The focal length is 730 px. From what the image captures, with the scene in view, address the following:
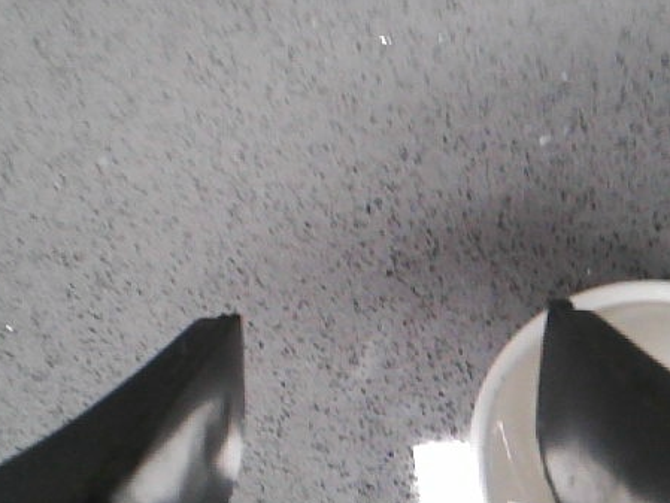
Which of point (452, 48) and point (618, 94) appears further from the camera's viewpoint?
point (452, 48)

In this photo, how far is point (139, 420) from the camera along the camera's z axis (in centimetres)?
8.7

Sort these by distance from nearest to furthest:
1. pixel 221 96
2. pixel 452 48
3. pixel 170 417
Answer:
pixel 170 417, pixel 452 48, pixel 221 96

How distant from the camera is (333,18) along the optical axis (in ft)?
1.03

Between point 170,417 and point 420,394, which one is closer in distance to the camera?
point 170,417

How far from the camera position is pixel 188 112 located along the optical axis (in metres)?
0.34

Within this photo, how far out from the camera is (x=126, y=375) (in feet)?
1.10

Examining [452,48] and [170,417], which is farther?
[452,48]

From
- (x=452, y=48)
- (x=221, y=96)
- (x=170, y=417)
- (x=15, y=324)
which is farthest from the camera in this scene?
(x=15, y=324)

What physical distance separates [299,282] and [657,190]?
147mm

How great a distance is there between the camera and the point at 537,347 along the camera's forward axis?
194mm

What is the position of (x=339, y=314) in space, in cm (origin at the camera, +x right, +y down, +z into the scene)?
(0.2, 2.6, 30.4)

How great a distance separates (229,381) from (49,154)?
11.25 inches

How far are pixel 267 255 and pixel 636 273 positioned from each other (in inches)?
5.87

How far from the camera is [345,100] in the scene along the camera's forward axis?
31.1cm

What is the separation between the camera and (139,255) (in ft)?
1.11

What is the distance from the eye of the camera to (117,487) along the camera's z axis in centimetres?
7.7

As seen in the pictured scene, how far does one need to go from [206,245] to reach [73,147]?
0.287 feet

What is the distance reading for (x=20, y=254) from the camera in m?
0.36

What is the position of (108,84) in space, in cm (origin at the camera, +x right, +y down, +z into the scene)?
(-10.8, -8.0, 35.3)

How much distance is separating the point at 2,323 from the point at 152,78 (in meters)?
0.13

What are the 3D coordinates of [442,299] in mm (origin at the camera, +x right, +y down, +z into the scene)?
(43, 19, 289)

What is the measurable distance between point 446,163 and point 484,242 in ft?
0.12
